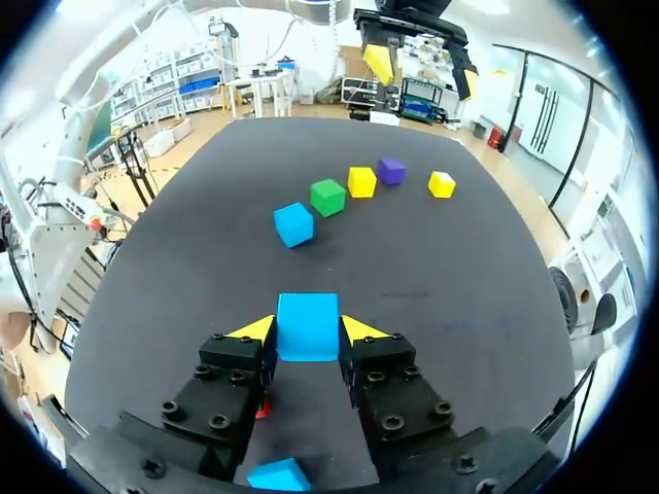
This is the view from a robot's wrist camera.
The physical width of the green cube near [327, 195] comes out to 0.045 m.
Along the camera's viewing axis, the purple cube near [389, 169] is 0.293 m out.
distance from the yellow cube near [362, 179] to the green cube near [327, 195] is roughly 0.062 m
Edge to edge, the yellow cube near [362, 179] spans 0.037 m.
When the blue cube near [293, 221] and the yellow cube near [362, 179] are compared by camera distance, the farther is the yellow cube.
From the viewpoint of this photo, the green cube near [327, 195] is 0.242 m away.
